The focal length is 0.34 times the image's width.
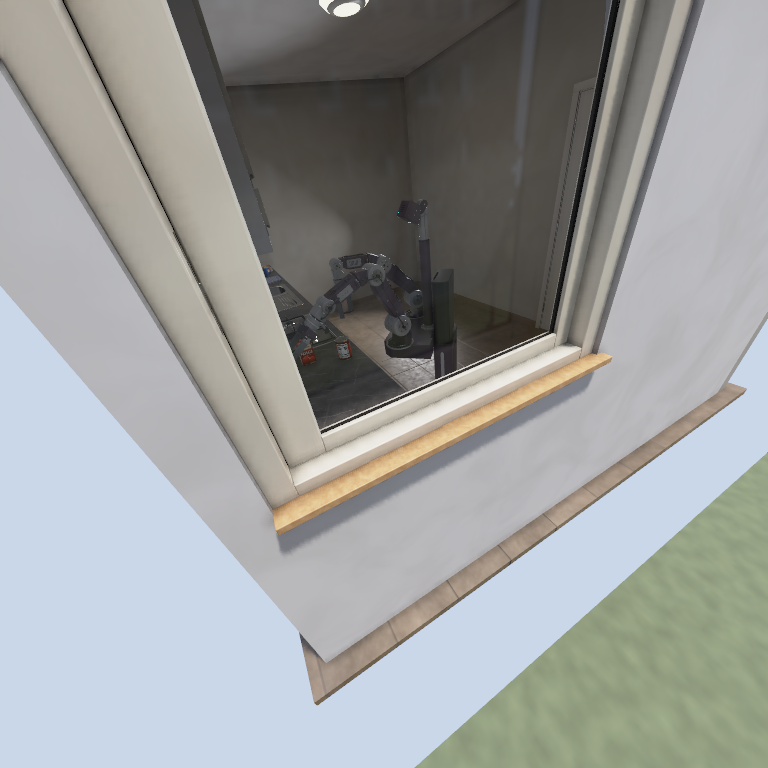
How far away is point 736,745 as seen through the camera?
2.823 meters

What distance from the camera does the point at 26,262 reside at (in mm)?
364

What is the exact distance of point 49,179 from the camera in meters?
0.343

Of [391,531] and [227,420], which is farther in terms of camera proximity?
[391,531]

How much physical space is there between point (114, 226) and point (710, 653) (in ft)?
19.514

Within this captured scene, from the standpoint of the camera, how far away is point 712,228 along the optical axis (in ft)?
3.560

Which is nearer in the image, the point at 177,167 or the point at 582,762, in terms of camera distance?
the point at 177,167

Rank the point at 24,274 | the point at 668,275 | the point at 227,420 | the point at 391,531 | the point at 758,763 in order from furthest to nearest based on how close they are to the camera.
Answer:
the point at 758,763 → the point at 668,275 → the point at 391,531 → the point at 227,420 → the point at 24,274

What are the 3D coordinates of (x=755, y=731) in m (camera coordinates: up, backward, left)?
(-3.361, -2.872, -3.594)

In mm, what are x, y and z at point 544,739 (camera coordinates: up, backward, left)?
(-3601, -3008, -1626)

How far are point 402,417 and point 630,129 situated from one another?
0.958 m

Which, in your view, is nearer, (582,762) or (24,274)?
(24,274)

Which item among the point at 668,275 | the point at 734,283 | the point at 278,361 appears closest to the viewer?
the point at 278,361

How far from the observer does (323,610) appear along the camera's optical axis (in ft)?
3.478

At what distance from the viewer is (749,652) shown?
330.2 centimetres

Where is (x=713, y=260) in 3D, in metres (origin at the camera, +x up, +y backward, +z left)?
(0.501, -1.206, -1.338)

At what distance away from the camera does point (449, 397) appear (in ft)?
3.149

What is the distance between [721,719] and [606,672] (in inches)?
37.40

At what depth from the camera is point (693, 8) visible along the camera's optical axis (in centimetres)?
64.9

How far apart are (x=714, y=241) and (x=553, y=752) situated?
457.6 centimetres

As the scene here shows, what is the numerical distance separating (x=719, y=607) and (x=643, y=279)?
203.88 inches

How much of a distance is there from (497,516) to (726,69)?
5.223 ft

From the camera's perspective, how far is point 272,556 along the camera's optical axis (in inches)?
31.83
